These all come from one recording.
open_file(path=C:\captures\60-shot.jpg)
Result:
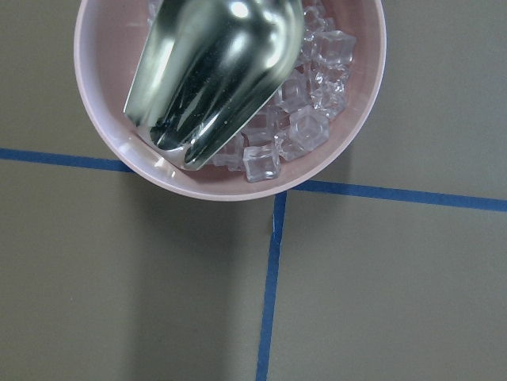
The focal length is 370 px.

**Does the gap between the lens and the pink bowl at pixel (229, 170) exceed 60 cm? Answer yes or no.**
No.

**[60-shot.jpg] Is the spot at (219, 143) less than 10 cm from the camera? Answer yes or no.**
No.

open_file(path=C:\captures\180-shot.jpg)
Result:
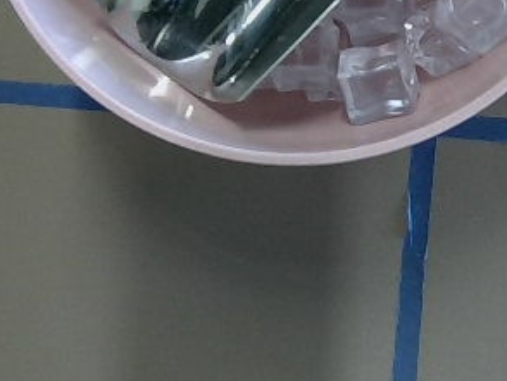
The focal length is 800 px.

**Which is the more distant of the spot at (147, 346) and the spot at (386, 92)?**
The spot at (147, 346).

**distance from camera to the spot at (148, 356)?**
35.1 cm.

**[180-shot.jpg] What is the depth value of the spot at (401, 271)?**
32.8 cm.

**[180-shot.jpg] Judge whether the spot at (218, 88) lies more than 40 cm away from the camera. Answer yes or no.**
No.

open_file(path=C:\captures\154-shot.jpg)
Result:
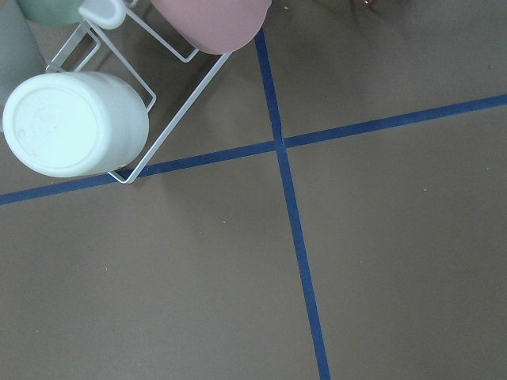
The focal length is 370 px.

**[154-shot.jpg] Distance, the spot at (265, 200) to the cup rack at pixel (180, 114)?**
11.5 cm.

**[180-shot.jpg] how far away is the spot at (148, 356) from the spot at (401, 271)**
11.2 cm.

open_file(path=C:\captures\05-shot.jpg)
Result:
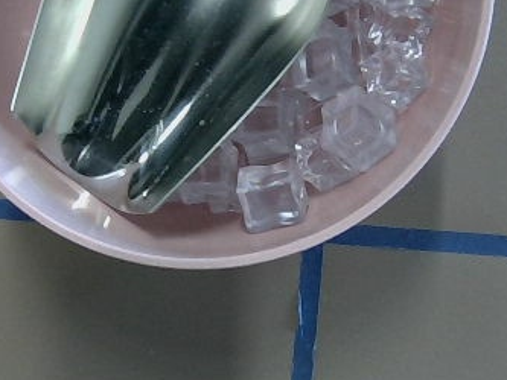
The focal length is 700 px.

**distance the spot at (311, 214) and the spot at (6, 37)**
14.5 cm.

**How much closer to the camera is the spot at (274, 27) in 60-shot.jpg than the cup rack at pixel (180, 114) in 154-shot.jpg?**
10.9 cm.

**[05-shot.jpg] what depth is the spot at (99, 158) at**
27.8 cm.

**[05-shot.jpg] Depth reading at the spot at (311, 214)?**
28.0 cm.

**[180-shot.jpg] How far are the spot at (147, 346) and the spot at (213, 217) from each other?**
6.1 cm.

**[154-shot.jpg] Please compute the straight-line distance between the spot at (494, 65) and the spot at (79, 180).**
41.0 cm.

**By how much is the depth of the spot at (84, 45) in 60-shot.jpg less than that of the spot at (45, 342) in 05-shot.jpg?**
9.2 cm.

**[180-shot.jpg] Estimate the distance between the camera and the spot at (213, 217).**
34.3 cm.

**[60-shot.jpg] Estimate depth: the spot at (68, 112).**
34.0 cm.

